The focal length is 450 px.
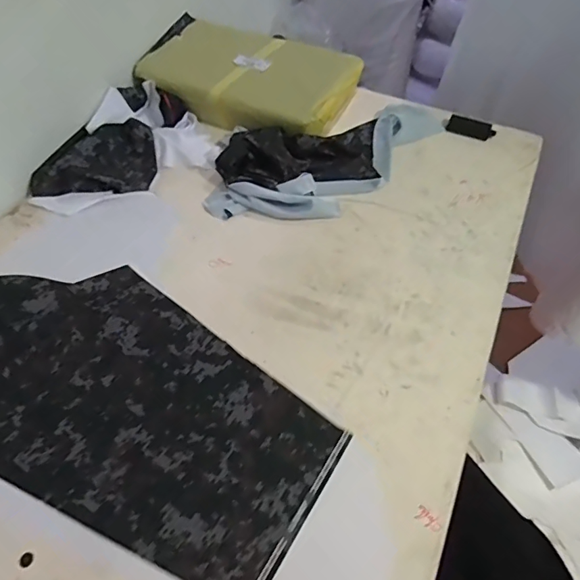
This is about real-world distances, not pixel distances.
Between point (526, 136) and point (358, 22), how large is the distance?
2.603ft

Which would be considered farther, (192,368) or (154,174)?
(154,174)

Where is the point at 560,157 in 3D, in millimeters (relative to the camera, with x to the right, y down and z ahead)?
(756, -369, 1269)

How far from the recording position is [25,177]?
0.79 metres

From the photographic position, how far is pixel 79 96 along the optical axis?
3.050 feet

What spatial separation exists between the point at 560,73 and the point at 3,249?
4.083 feet

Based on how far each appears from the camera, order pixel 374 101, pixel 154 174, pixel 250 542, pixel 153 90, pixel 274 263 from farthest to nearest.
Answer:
pixel 374 101, pixel 153 90, pixel 154 174, pixel 274 263, pixel 250 542

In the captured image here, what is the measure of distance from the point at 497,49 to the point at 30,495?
1.33 metres

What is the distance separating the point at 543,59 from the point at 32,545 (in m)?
1.34

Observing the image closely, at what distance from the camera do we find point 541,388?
1.44 m

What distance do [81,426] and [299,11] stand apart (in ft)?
4.53

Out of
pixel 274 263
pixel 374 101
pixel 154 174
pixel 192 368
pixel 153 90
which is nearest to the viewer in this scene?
pixel 192 368

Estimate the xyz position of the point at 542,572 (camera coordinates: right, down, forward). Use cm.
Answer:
(28.2, 31.6, 50.8)

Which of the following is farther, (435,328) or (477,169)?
(477,169)

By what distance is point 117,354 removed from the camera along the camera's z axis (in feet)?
2.02

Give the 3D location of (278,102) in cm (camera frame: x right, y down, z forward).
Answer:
(-2.4, -37.7, 91.3)

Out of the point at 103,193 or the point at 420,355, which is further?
the point at 103,193

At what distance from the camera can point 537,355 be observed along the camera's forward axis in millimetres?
1736

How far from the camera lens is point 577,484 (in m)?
1.28

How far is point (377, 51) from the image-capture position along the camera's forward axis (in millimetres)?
1547

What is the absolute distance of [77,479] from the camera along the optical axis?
0.52 meters

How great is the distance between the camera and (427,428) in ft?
1.86

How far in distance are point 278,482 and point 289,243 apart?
0.37 meters
